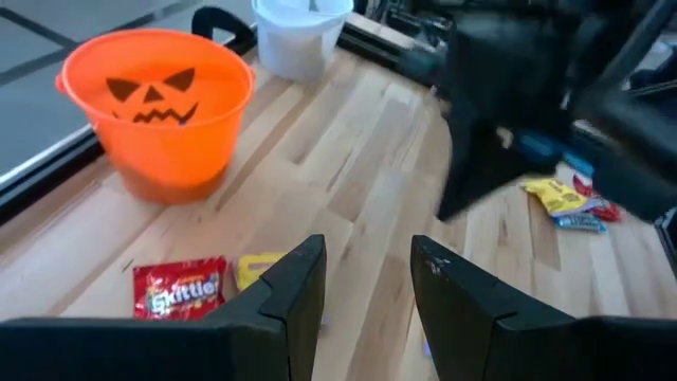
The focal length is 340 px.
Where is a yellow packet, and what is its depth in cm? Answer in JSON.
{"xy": [563, 201], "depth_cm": 50.4}
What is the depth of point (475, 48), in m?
0.16
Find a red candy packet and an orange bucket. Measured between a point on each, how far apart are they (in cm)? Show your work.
Red candy packet: at (177, 287), depth ≈ 28.7 cm
Orange bucket: at (159, 85), depth ≈ 36.4 cm
Offset across the image ≈ 20.3 cm
Depth offset = 36.4 − 28.7 = 7.7 cm
Distance = √(offset across the image² + depth offset²) = √(20.3² + 7.7²) = 21.7 cm
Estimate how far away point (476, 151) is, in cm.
22.1
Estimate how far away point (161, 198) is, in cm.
33.5
